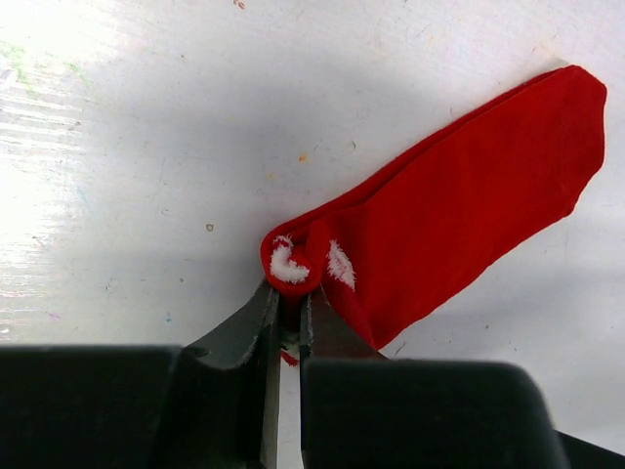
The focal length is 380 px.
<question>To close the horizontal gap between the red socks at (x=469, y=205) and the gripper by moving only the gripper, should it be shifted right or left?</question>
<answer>Right</answer>
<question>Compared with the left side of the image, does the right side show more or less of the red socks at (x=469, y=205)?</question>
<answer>More</answer>
